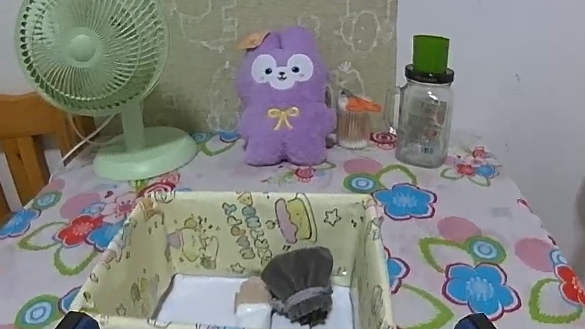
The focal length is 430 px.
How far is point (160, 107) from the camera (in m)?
0.738
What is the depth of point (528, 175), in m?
0.736
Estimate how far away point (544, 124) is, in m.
0.682
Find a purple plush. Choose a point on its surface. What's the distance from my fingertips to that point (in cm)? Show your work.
Where the fingertips would meet: pixel (279, 312), depth ≈ 12.9 cm
Purple plush: pixel (288, 120), depth ≈ 59.0 cm
Forward = object depth − fingertip depth = 59.0 − 12.9 = 46.1 cm
Right of the fingertips ≈ 1.6 cm
Down from the fingertips ≈ -14.3 cm
Straight-line distance = √(forward² + right² + down²) = √(46.1² + 1.6² + (-14.3)²) = 48.3 cm
